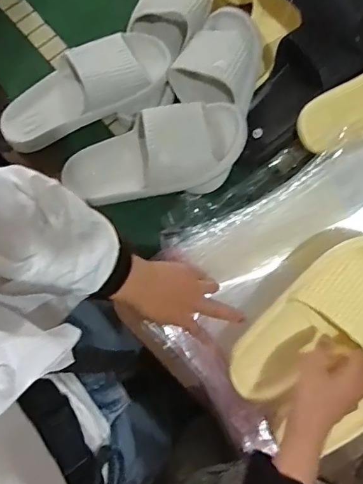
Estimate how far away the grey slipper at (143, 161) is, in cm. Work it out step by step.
Edges: (63, 167), (245, 144)
Real span across the line of sight: about 25.7 cm
Apparent span = sqrt((245 - 63)^2 + (167 - 144)^2) = 183 px
Focal length: about 450 px
Depth = focal length * real span / apparent span = 450 * 25.7 / 183 = 63.2 cm
